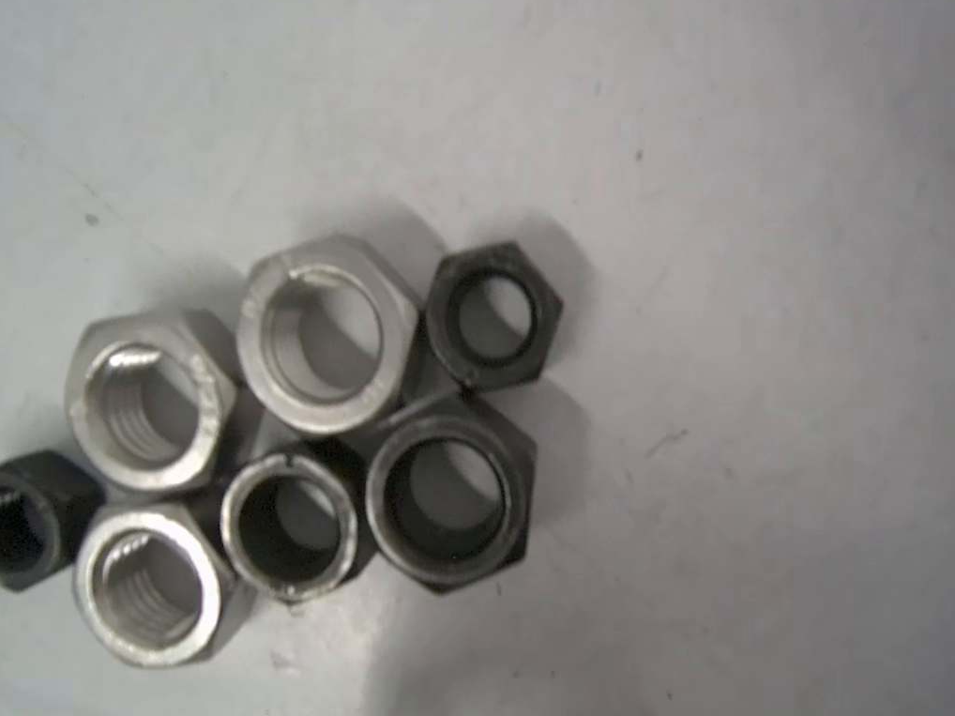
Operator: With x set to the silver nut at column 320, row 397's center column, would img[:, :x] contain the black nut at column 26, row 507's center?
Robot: yes
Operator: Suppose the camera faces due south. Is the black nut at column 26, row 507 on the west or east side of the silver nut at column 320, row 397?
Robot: east
